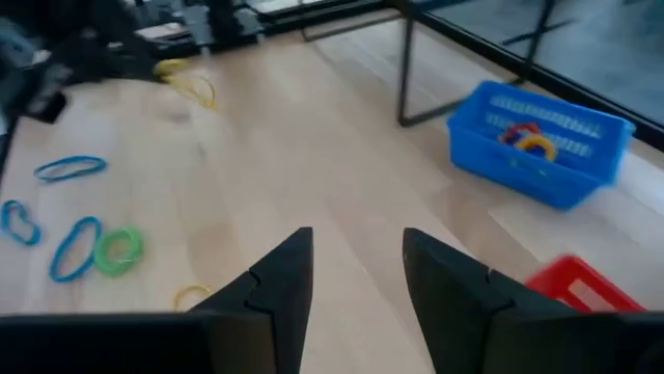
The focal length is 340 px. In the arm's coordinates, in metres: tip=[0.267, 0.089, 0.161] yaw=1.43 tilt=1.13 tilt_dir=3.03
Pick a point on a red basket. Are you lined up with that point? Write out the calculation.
Red basket: at (568, 281)
Going straight down, the gripper lands: below the picture
Gap right in the picture ~ 0.153 m
Gap up in the picture ~ 0.057 m
Picture right, in the arm's axes = (cos(yaw), sin(yaw)) = (cos(1.43), sin(1.43)) = (0.140, 0.990)
Picture up, in the arm's axes = (-sin(yaw), cos(yaw)) = (-0.990, 0.140)
Move = gap right * picture right + gap up * picture up = 0.153 * (0.140, 0.990) + 0.057 * (-0.990, 0.140) = (-0.035, 0.159) m
New position = tip + move = (0.267, 0.089) + (-0.035, 0.159) = (0.232, 0.248) m
Distance to move = sqrt((-0.035)**2 + 0.159**2) = 0.163 m
Lined up (within 0.02 m)? 0.163 >= 0.02, so no
